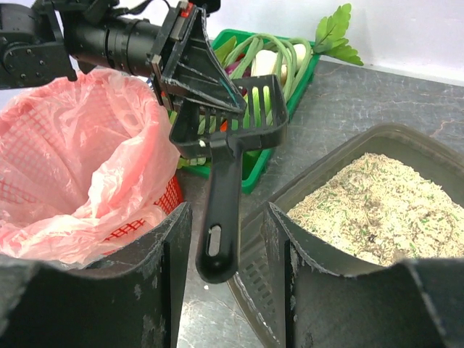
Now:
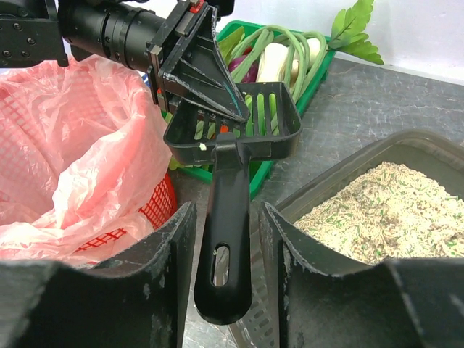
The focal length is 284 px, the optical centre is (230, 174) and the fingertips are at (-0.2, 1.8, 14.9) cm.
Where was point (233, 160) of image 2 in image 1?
[225, 155]
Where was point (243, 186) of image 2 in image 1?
[235, 176]
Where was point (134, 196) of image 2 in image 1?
[152, 190]
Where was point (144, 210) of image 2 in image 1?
[158, 204]
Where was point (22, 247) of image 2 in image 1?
[66, 234]
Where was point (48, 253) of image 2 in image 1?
[86, 239]
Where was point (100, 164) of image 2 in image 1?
[125, 163]
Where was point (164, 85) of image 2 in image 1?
[167, 89]
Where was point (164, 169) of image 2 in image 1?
[174, 166]
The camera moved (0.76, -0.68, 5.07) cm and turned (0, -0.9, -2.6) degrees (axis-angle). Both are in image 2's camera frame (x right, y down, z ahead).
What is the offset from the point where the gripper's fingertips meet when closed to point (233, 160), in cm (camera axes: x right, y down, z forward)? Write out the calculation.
Same point in image 1: (225, 155)
Lens distortion: small
Without the rotation = (225, 155) rotated by (0, 0.9, 2.6) degrees = (230, 155)
Shift in y = 155 - 160 = -5 px, too small to triangulate
Depth by eye ~ 16.4 cm
Right of the camera = (x - centre x) * depth / focal length = (233 - 230) * 16.4 / 284 = 0.2 cm
Down from the camera = (y - centre y) * depth / focal length = (160 - 174) * 16.4 / 284 = -0.8 cm
Offset = (right, down, depth) - fingertips = (0.2, -0.8, 16.4) - (-0.2, 1.8, 14.9) = (0.4, -2.6, 1.5) cm
Between the fingers? no
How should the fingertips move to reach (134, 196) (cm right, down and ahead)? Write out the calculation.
Same point in image 1: (152, 190)
Lens distortion: small
Without the rotation = (152, 190) rotated by (0, 0.9, 2.6) degrees = (156, 186)
Shift in x = 156 - 134 = 22 px
Pixels from centre = 156 - 230 = -74 px
Depth = (focal length * move right - pixels from centre * move ahead) / shift = (284 * 0.76 - (-74) * 5.07) / 22 = (215.84 - (-375.18)) / 22 = 591.02 / 22 = 26.9 cm
Right of the camera = (x - centre x) * depth / focal length = (134 - 230) * 26.9 / 284 = -9.1 cm
Down from the camera = (y - centre y) * depth / focal length = (196 - 174) * 26.9 / 284 = 2.1 cm
Offset = (right, down, depth) - fingertips = (-9.1, 2.1, 26.9) - (-0.2, 1.8, 14.9) = (-8.9, 0.3, 12.0) cm
Between the fingers? no
